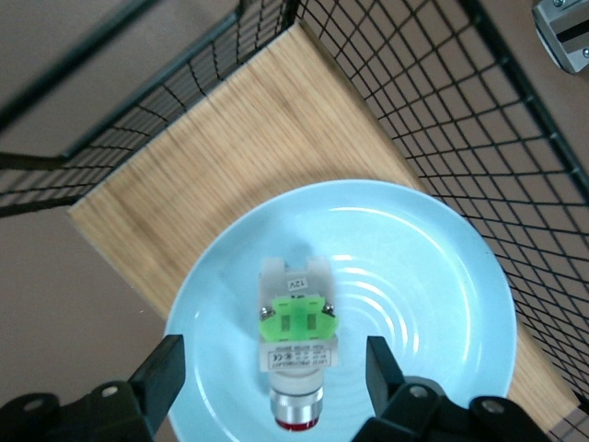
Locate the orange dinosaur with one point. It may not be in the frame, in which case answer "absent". absent
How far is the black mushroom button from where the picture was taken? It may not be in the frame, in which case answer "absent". absent
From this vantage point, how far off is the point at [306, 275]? Maybe 6.7 inches.
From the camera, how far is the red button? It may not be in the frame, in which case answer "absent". I'd say 6.5 inches.
